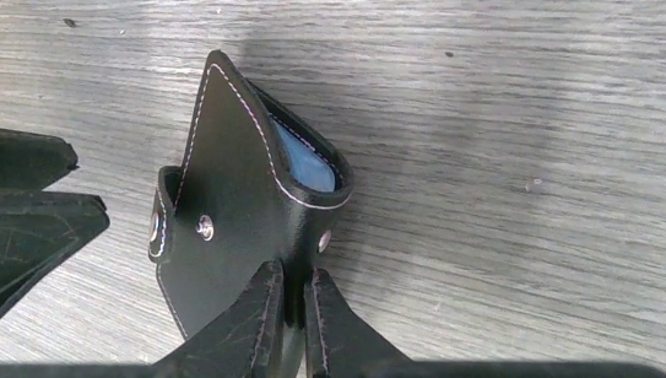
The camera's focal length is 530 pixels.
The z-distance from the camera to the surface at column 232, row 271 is 161 mm.
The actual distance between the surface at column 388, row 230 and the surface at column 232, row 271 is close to 50 mm.
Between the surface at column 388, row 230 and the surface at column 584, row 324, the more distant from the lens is the surface at column 388, row 230.
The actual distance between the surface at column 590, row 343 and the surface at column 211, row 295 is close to 115 mm.
